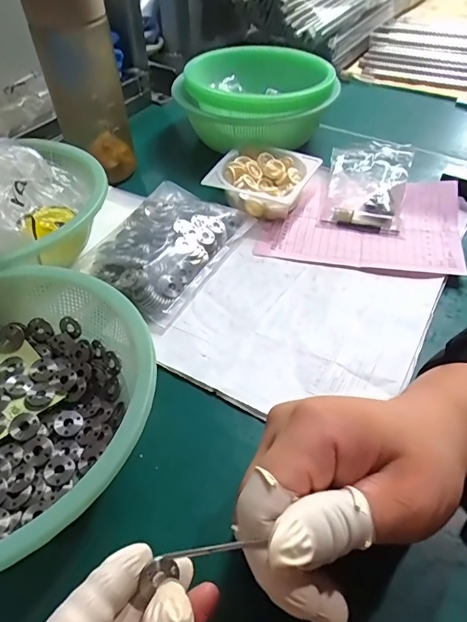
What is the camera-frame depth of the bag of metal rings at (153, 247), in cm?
38.9
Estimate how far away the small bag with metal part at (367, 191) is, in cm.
43.6
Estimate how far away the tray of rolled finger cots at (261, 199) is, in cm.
44.4
